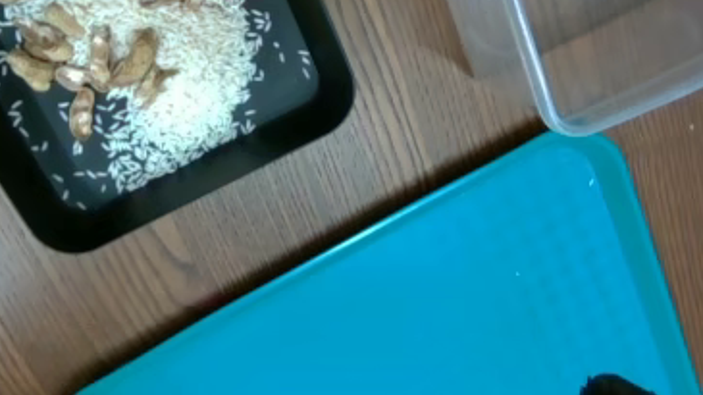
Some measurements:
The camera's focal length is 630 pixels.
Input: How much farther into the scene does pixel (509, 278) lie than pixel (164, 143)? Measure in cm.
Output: around 9.4 centimeters
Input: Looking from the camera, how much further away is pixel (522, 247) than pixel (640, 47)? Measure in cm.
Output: around 6.7 centimeters
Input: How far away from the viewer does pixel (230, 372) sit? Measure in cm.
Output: around 40.5 centimeters
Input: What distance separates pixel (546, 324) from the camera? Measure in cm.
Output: around 46.2 centimeters
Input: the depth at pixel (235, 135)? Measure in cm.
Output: around 35.8 centimeters
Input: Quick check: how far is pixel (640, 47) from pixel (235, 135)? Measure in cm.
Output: around 23.5 centimeters
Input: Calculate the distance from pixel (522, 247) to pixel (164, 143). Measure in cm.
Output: around 24.5 centimeters
